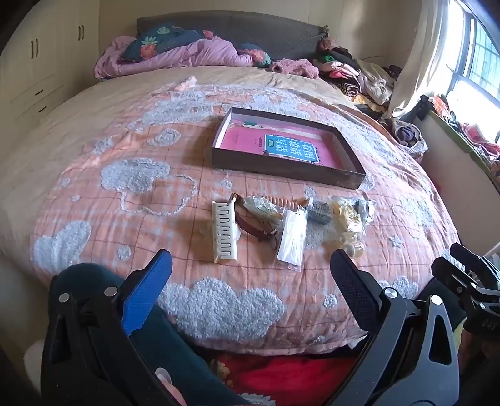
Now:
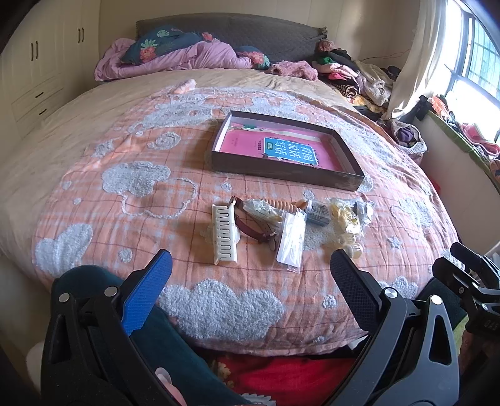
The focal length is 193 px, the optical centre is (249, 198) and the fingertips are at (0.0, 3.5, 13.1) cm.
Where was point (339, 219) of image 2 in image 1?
[341, 217]
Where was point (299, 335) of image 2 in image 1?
[299, 334]
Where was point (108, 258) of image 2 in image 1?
[107, 256]
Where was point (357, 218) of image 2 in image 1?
[358, 217]
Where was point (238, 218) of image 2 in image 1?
[238, 215]
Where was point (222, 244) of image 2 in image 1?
[222, 242]
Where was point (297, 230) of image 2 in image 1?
[298, 228]
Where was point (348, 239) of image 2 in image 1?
[350, 237]
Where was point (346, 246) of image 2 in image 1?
[348, 244]
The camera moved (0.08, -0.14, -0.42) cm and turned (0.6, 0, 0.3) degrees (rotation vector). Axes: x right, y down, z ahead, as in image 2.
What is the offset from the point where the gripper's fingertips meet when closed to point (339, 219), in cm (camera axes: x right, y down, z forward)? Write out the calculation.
Match in image 1: (341, 217)
Lens distortion: small
With the camera's turn undone = (341, 217) rotated by (-0.6, 0, -0.3) degrees = (341, 219)
Parallax in x = 341 − 339 = 2 px, too small to triangulate
Depth ≈ 27.2 cm
Right of the camera ≈ 13.8 cm
Down from the camera ≈ 3.1 cm
Offset = (right, down, depth) − fingertips = (13.8, 3.1, 27.2) − (0.0, 3.5, 13.1) = (13.8, -0.4, 14.1) cm
Would the fingertips close on that exact spot? no
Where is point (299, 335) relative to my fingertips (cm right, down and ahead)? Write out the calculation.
Match in image 1: (299, 334)
Lens distortion: too large to triangulate
Depth ≈ 20.7 cm
Right of the camera ≈ 6.7 cm
Down from the camera ≈ 18.5 cm
Offset = (right, down, depth) − fingertips = (6.7, 18.5, 20.7) − (0.0, 3.5, 13.1) = (6.7, 15.0, 7.6) cm
Would the fingertips close on that exact spot? no
